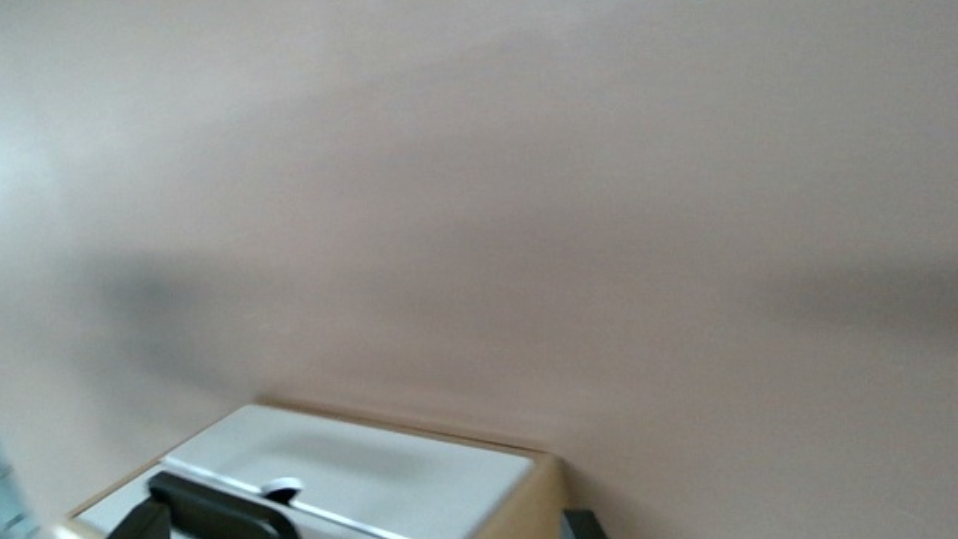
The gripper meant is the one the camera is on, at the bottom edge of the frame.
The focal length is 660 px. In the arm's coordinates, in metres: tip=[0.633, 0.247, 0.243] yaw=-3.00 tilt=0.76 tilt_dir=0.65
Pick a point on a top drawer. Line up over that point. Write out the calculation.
Top drawer: pixel (413, 491)
Going straight down, the gripper lands at: (698, 229)
Offset right in the image ≈ -0.130 m
Offset up in the image ≈ -0.197 m
Image right, in the arm's axes = (cos(yaw), sin(yaw)) = (cos(-3.00), sin(-3.00)) = (-0.990, -0.141)
Image up, in the arm's axes = (-sin(yaw), cos(yaw)) = (0.141, -0.990)
Move = offset right × image right + offset up × image up = -0.130 × (-0.990, -0.141) + (-0.197) × (0.141, -0.990) = (0.101, 0.213) m
Goal = tip + move = (0.633, 0.247) + (0.101, 0.213) = (0.734, 0.460) m
Distance to move = √(0.101² + 0.213²) = 0.236 m
Lined up before the move (within 0.02 m)? 0.236 ≥ 0.02, so no
